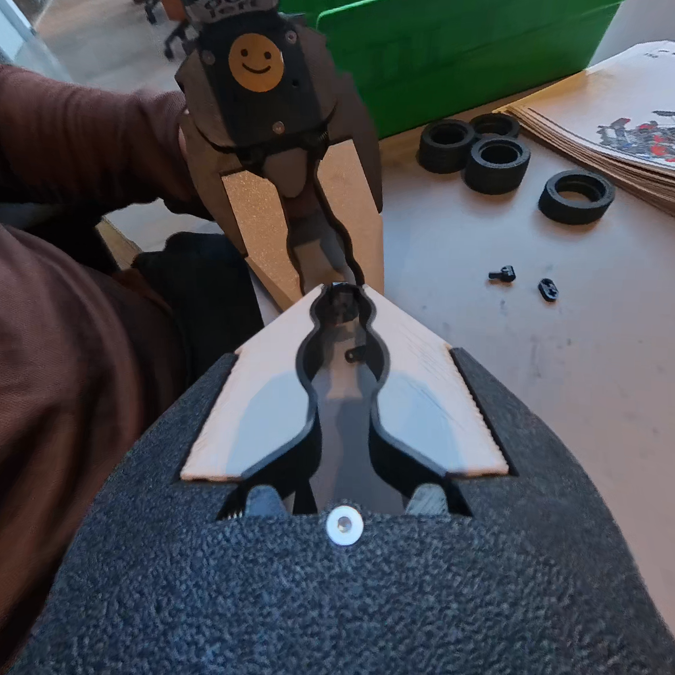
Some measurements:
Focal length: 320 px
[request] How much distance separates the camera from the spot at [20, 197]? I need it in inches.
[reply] Around 11.8 in
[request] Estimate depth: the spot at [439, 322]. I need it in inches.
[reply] Around 7.7 in
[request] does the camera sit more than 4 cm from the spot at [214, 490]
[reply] Yes
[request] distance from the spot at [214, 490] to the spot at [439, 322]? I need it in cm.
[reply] Around 16.3 cm
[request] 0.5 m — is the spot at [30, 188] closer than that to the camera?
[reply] Yes
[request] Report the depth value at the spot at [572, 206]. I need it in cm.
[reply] Around 20.3 cm
